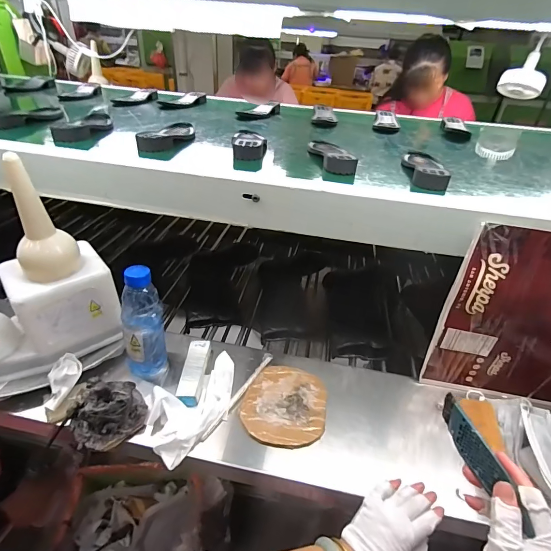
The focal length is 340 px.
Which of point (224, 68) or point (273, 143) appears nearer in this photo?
point (273, 143)

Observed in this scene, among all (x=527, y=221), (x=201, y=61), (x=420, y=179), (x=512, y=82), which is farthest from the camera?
(x=201, y=61)

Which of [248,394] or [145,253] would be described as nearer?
[248,394]

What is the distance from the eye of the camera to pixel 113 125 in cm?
80.0

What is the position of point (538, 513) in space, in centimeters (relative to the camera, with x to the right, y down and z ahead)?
(23.3, 21.1, 30.3)

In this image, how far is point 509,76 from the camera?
1.32m

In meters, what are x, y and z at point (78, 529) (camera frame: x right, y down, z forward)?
(-0.423, 0.547, 0.734)

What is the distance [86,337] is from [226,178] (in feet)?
1.30

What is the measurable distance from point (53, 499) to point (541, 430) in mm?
1230

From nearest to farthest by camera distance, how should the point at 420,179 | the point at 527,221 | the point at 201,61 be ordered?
the point at 527,221 → the point at 420,179 → the point at 201,61

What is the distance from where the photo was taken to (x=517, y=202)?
55.2cm

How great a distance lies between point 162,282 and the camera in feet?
2.82

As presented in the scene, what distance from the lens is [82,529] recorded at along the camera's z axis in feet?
2.43

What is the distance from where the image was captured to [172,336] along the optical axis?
0.71 m

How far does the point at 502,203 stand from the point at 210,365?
0.58 m

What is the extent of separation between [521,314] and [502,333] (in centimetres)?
4.4

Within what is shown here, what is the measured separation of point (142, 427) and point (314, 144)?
63.7 cm

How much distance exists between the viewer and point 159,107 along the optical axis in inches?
40.67

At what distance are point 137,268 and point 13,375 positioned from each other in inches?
11.76

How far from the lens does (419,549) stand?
0.44 m

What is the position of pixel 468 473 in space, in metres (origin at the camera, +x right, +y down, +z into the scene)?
(0.205, 0.211, 0.364)

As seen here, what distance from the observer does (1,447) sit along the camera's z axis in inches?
32.33

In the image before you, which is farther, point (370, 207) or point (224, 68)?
point (224, 68)
